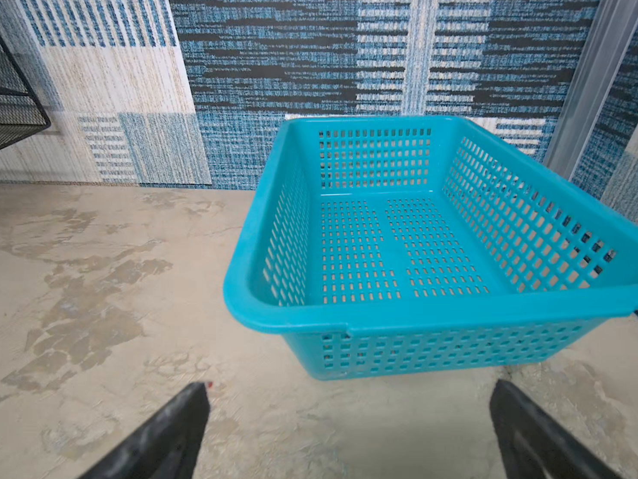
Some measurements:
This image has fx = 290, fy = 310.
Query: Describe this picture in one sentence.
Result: An empty teal plastic basket with perforated sides sits on a worn, pale surface in front of a blue, black and white patterned backdrop, with two dark gripper fingers at the bottom edge.
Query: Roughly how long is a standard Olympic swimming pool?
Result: 50 metres
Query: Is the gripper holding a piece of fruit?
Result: No, there is no fruit between the gripper's fingers.
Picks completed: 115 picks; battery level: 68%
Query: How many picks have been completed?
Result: 115 picks
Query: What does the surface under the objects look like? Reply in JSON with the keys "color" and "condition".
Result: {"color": "beige", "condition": "worn and patchy"}
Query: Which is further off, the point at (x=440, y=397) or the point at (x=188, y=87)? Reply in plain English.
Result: Of the point at (x=440, y=397) and the point at (x=188, y=87), the one sitting further away is the point at (x=188, y=87).
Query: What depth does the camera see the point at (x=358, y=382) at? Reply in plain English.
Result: The photo places the point at (x=358, y=382) at a depth of 21.9 centimeters.
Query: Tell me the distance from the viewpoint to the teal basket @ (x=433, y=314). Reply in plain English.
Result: The teal basket @ (x=433, y=314) is at a depth of 13.0 centimeters.
